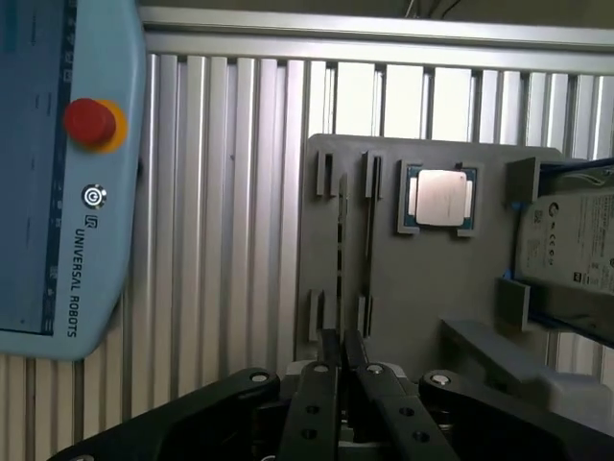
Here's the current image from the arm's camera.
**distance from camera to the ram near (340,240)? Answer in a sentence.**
The distance from the camera to the ram near (340,240) is 30.3 cm.

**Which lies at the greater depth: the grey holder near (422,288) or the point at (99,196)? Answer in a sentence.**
Comparing the point at (99,196) and the grey holder near (422,288), the more distant object is the grey holder near (422,288).

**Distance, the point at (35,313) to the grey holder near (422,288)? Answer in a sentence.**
The vector from the point at (35,313) to the grey holder near (422,288) has a length of 29.2 cm.

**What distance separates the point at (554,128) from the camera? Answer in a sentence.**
From the lens, the point at (554,128) is about 30.9 cm away.

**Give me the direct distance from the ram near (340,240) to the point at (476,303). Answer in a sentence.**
The point at (476,303) lies at a distance from the ram near (340,240) of about 12.3 cm.

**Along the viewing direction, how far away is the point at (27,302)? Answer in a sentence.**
The range from the camera to the point at (27,302) is 27.1 cm.

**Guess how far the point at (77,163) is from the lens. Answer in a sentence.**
The point at (77,163) appears at a camera distance of 26.3 cm.

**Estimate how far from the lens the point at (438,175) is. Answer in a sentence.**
The point at (438,175) is at a depth of 28.7 cm.

